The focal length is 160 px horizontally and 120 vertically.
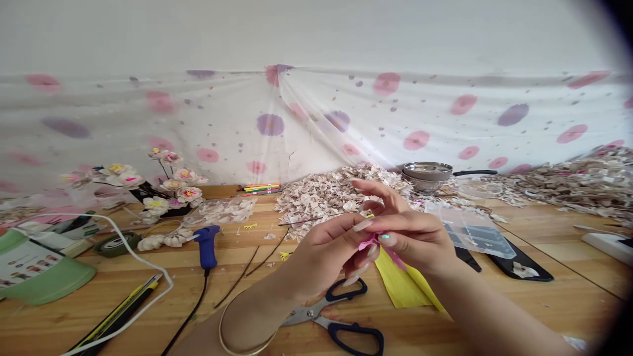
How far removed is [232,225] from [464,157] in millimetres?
939

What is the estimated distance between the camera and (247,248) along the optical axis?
39.4 cm

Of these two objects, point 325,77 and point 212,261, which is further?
point 325,77

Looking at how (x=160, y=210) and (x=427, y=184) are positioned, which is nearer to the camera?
(x=160, y=210)

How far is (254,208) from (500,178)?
1.045 m

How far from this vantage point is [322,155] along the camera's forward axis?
23.61 inches

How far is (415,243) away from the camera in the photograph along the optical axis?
0.131 metres

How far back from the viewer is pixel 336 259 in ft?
0.390

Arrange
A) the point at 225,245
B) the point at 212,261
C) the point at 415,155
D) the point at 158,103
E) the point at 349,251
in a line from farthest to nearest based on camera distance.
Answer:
the point at 415,155, the point at 158,103, the point at 225,245, the point at 212,261, the point at 349,251

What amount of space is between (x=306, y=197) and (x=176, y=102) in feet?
1.779

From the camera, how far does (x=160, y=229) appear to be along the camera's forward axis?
0.481m

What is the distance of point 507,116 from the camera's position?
54.2cm

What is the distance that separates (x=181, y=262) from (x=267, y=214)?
0.238 meters

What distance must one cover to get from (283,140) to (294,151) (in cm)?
6.6

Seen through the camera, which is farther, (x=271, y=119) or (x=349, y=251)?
(x=271, y=119)

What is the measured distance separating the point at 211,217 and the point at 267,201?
18.0 centimetres

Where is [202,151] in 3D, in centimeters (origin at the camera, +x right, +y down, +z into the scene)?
(-43.0, -13.4, 57.5)

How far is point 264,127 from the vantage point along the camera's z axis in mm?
519

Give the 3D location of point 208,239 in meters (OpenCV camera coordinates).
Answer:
(-0.246, 0.180, 0.347)

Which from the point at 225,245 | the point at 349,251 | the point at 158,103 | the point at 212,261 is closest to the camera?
the point at 349,251

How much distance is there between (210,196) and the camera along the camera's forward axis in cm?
61.0

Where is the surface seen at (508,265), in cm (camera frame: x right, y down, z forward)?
(39.8, 24.0, 32.4)

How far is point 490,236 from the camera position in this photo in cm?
38.9
